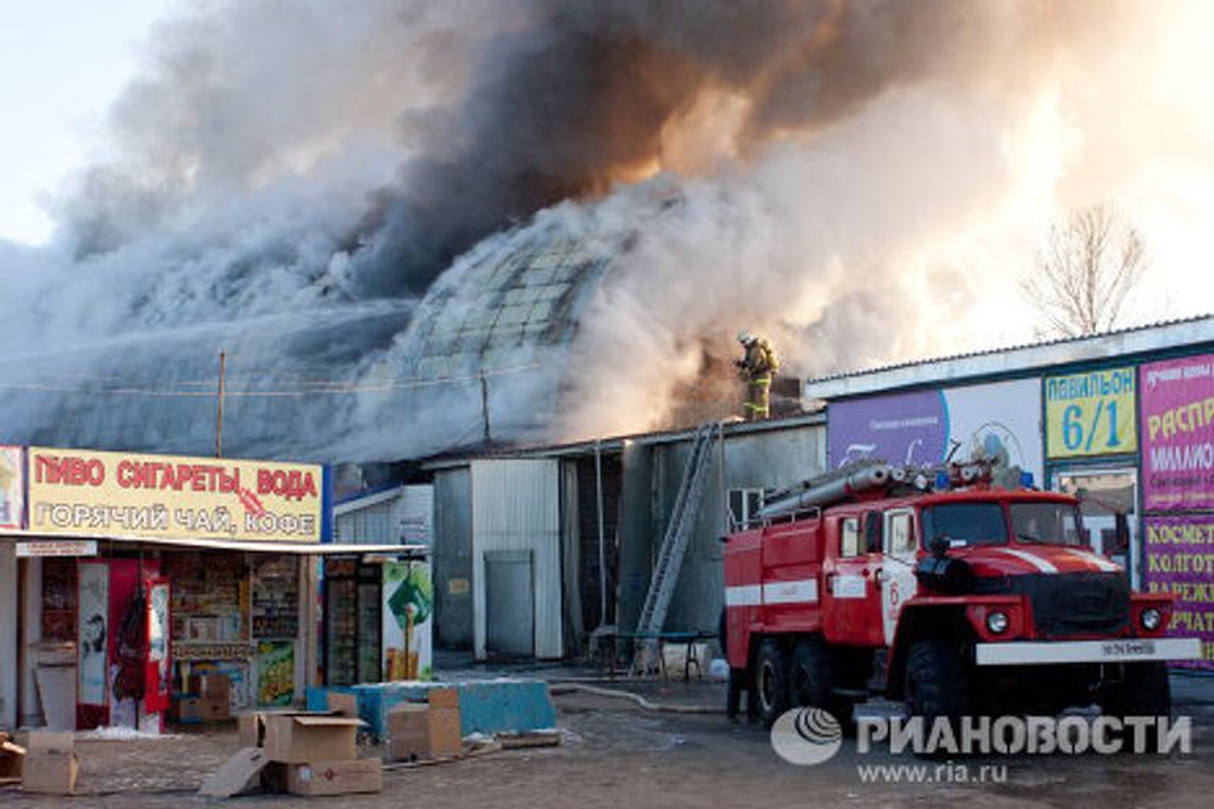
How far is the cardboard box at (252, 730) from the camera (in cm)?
1526.6
